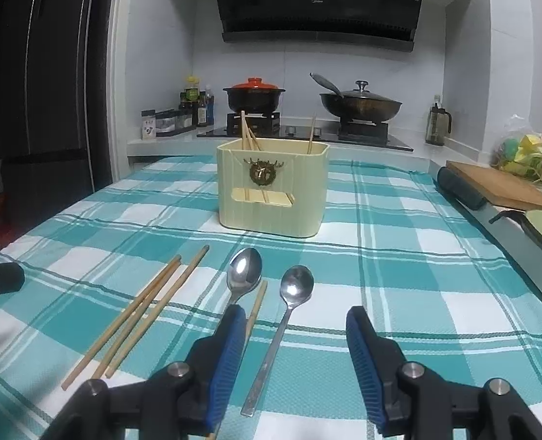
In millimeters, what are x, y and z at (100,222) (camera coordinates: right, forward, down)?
(-308, 479, 2)

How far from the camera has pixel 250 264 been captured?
0.332m

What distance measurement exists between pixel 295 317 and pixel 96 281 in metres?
0.246

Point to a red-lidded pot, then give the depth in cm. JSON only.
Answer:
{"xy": [253, 95], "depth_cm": 106.1}

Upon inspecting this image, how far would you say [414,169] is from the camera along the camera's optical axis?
0.816m

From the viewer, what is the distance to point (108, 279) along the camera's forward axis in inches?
12.77

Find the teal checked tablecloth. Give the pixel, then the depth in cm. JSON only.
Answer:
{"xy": [421, 261], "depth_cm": 37.1}

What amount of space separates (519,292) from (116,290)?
0.505m

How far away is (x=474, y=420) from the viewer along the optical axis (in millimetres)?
55

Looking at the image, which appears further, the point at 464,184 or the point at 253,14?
the point at 253,14

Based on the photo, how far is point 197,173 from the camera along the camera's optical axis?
0.757 m

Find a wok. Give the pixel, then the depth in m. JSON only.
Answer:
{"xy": [359, 102], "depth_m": 0.946}

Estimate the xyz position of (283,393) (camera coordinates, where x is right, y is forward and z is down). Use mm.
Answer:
(8, 196, 129)

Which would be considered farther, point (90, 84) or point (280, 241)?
point (90, 84)

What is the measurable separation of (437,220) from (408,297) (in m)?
0.266

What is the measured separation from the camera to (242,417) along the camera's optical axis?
0.176m

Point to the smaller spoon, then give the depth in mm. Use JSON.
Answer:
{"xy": [284, 319], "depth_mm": 276}

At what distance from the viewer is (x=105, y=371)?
0.655ft

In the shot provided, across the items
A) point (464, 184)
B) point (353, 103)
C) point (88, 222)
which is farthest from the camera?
point (353, 103)

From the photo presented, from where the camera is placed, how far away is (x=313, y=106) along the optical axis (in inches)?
53.24

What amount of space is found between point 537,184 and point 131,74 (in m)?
1.393
